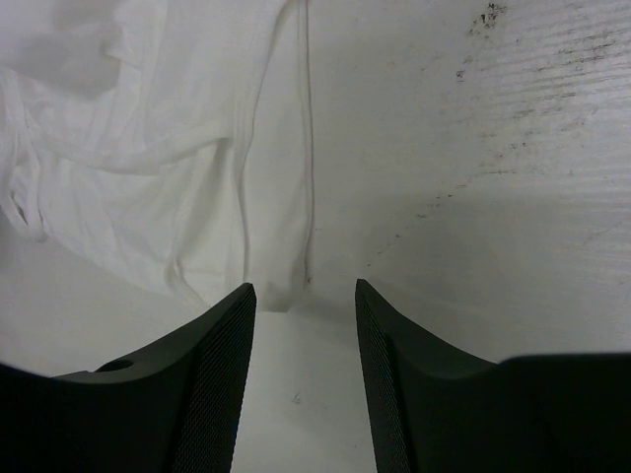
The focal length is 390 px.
Q1. As seen in the photo, which lies farther from the camera: point <358, 133> or point <268, 188>? Tell me briefly.
A1. For point <358, 133> versus point <268, 188>, the deeper object is point <268, 188>.

Q2. As seen in the photo, which lies farther from the camera: point <6, 232> or point <486, 227>? Tell me briefly.
A2. For point <6, 232> versus point <486, 227>, the deeper object is point <6, 232>.

Q3. As seen in the photo, which lies farther from the camera: point <100, 236> or point <335, 456>? Tell me briefly.
A3. For point <100, 236> versus point <335, 456>, the deeper object is point <100, 236>.

